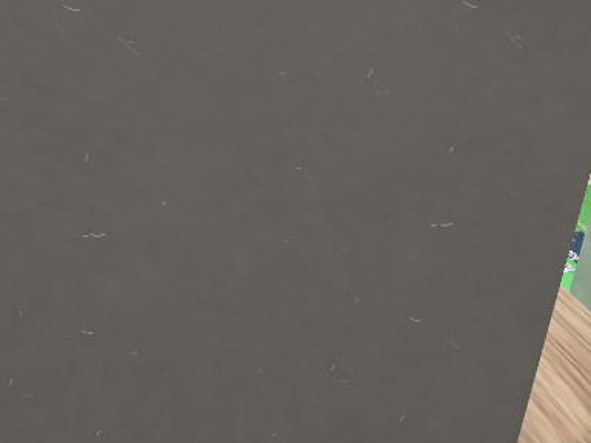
> Is it the spot at (442, 262) or the spot at (537, 374) that's farther from the camera? Tell me briefly.
the spot at (537, 374)
> distance camera the spot at (347, 369)
Tell me briefly.
Looks like 0.346 m.
> Calculate the distance from the spot at (525, 334) to the spot at (247, 6). Tell me briefly.
Just about 0.158 m.
> In this picture, how far from the camera is the spot at (525, 334)? Tell me briefly.
Approximately 0.351 m.
> Find the distance between the spot at (537, 374) and the spot at (380, 97). Tell me briefly.
Estimated: 0.703 m.
> How far into the scene is the spot at (117, 242), counting from the camera? Answer in a sentence.
The spot at (117, 242) sits about 0.302 m away.
